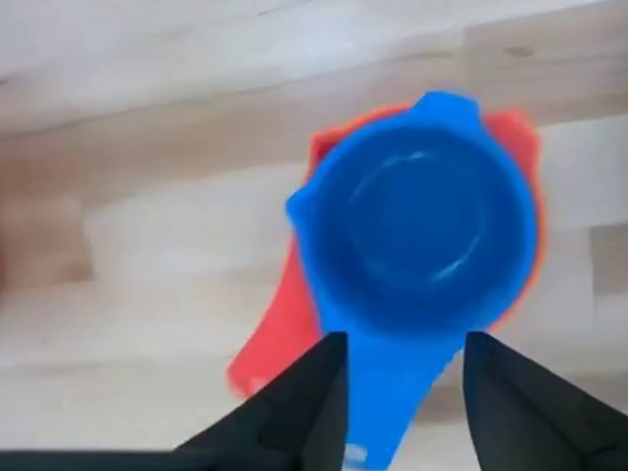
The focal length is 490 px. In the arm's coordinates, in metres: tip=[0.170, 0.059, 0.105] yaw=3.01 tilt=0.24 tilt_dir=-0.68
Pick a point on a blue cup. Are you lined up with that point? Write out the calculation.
Blue cup: at (424, 229)
Where the gripper would land: (432, 281)
Offset right in the picture ≈ -0.003 m
Offset up in the picture ≈ 0.018 m
Picture right, in the arm's axes = (cos(yaw), sin(yaw)) = (cos(3.01), sin(3.01)) = (-0.991, 0.131)
Picture up, in the arm's axes = (-sin(yaw), cos(yaw)) = (-0.131, -0.991)
Move = offset right · picture right + offset up · picture up = -0.003 · (-0.991, 0.131) + 0.018 · (-0.131, -0.991) = (0.001, -0.018) m
Goal = tip + move = (0.170, 0.059) + (0.001, -0.018) = (0.171, 0.041) m
Distance to move = √(0.001² + (-0.018)²) = 0.018 m
Lined up (within 0.02 m)? 0.018 < 0.02, so yes
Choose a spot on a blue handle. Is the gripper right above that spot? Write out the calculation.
Blue handle: at (394, 413)
Where the gripper would land: (432, 281)
Offset right in the picture ≈ -0.012 m
Offset up in the picture ≈ -0.050 m
Picture right, in the arm's axes = (cos(yaw), sin(yaw)) = (cos(3.01), sin(3.01)) = (-0.991, 0.131)
Picture up, in the arm's axes = (-sin(yaw), cos(yaw)) = (-0.131, -0.991)
Move = offset right · picture right + offset up · picture up = -0.012 · (-0.991, 0.131) + (-0.050) · (-0.131, -0.991) = (0.018, 0.048) m
Goal = tip + move = (0.170, 0.059) + (0.018, 0.048) = (0.188, 0.107) m
Distance to move = √(0.018² + 0.048²) = 0.051 m
Lined up (within 0.02 m)? 0.051 ≥ 0.02, so no
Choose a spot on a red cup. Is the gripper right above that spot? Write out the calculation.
Red cup: at (267, 340)
Where the gripper would land: (432, 281)
Offset right in the picture ≈ -0.062 m
Offset up in the picture ≈ -0.027 m
Picture right, in the arm's axes = (cos(yaw), sin(yaw)) = (cos(3.01), sin(3.01)) = (-0.991, 0.131)
Picture up, in the arm's axes = (-sin(yaw), cos(yaw)) = (-0.131, -0.991)
Move = offset right · picture right + offset up · picture up = -0.062 · (-0.991, 0.131) + (-0.027) · (-0.131, -0.991) = (0.065, 0.019) m
Goal = tip + move = (0.170, 0.059) + (0.065, 0.019) = (0.235, 0.078) m
Distance to move = √(0.065² + 0.019²) = 0.068 m
Lined up (within 0.02 m)? 0.068 ≥ 0.02, so no
